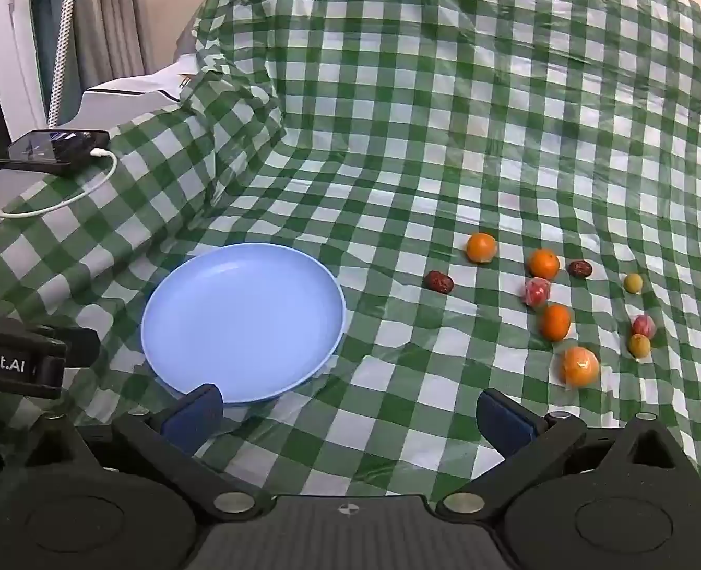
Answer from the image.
Question: Depth reading at the surface at (57, 306)?
1. 28.0 centimeters 2. 55.4 centimeters
Answer: 1

Question: Depth reading at the surface at (306, 85)?
1. 58.1 centimeters 2. 102.8 centimeters
Answer: 1

Question: Depth reading at the surface at (228, 73)?
1. 73.6 centimeters 2. 51.1 centimeters
Answer: 2

Question: Depth reading at the surface at (499, 154)?
1. 247.2 centimeters 2. 116.7 centimeters 3. 55.1 centimeters
Answer: 3

Question: Depth reading at the surface at (450, 333)?
1. 37.6 centimeters 2. 62.7 centimeters 3. 13.5 centimeters 4. 22.5 centimeters
Answer: 1

Question: Depth reading at the surface at (587, 359)?
1. 17.4 centimeters 2. 31.5 centimeters
Answer: 2

Question: Measure how far the surface at (306, 85) and the surface at (499, 154) are from each other.
1. 32.9 centimeters 2. 55.9 centimeters
Answer: 1

